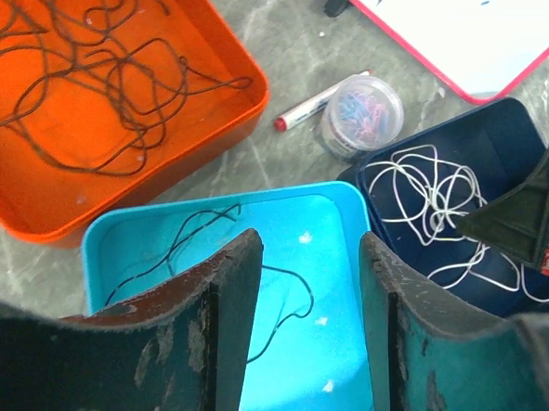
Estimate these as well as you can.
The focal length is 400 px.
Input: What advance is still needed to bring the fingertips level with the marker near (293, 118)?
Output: 17.8 centimetres
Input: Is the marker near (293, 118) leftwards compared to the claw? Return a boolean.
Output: true
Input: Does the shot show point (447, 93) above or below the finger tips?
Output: above
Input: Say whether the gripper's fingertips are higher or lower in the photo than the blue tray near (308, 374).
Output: higher
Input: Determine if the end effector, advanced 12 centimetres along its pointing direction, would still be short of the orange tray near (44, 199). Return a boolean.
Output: false
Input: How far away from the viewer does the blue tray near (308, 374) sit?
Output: 30.8 centimetres
